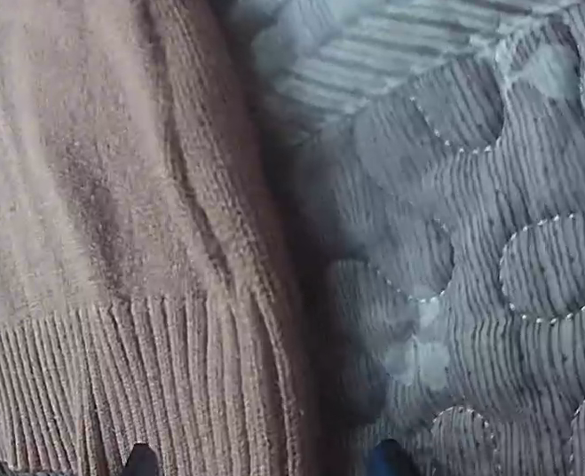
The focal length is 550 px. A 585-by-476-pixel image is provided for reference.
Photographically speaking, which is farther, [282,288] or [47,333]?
[47,333]

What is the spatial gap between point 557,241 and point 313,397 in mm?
70

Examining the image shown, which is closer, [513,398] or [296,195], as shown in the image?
[513,398]

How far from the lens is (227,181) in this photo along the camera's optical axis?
0.13 meters

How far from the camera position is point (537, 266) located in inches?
3.37

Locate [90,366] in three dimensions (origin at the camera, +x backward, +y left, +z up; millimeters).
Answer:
(-183, 73, -45)

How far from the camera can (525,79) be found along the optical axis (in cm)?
8.6

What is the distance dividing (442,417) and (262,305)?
1.88 inches

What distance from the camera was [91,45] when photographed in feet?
0.51

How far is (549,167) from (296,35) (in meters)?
0.06

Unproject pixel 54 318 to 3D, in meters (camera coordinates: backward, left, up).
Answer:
(-0.198, 0.093, -0.030)

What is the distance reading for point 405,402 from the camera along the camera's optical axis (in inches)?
4.36

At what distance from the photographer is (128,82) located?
0.470 feet

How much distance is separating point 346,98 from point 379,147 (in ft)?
0.04

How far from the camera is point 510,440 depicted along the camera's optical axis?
0.09m

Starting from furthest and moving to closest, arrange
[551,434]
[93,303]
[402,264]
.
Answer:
[93,303] > [402,264] > [551,434]

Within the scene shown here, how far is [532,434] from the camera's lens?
87mm

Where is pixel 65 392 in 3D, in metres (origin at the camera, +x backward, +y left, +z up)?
(-0.203, 0.093, -0.061)

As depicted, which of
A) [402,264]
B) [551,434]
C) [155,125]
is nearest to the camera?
[551,434]

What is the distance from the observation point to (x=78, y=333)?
185 mm

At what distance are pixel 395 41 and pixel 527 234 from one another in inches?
1.77

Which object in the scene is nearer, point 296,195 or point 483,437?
point 483,437

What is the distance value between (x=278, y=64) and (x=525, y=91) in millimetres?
58
